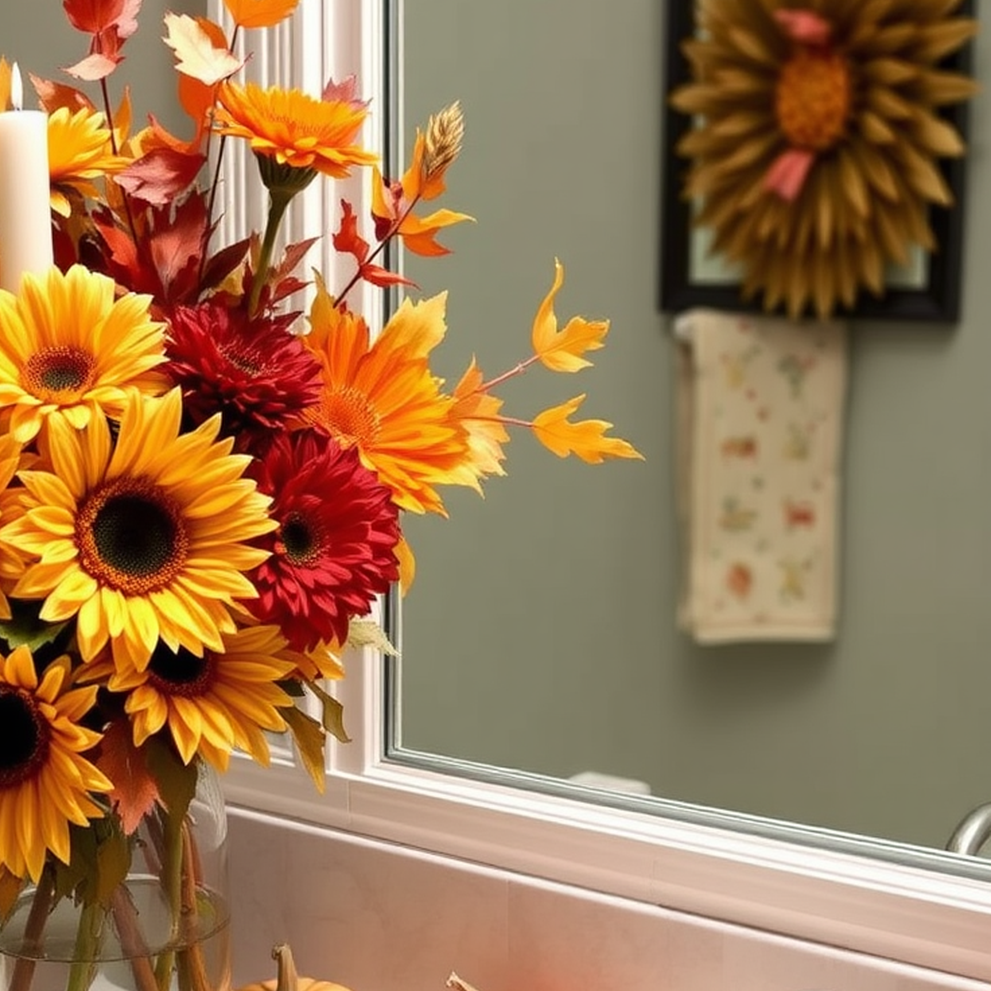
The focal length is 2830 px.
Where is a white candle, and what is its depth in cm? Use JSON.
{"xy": [20, 189], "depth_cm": 121.6}
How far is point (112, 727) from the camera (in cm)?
122.8
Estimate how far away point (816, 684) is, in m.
1.351
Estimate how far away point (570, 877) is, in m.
1.409
